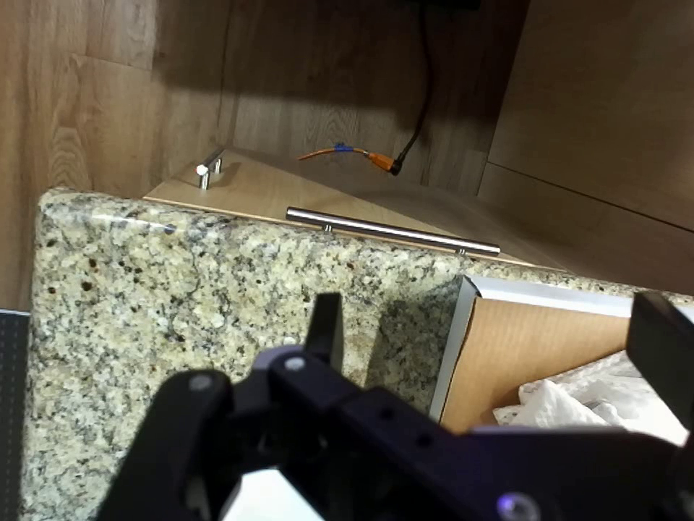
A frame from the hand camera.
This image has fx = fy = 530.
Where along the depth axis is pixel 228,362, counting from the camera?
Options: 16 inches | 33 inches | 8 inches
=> 16 inches
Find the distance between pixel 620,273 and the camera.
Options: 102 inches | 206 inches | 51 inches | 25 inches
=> 25 inches
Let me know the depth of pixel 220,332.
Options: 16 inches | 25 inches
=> 16 inches
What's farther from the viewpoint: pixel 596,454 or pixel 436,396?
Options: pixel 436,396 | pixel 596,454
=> pixel 436,396
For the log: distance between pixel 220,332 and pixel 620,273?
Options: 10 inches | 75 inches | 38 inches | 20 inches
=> 20 inches
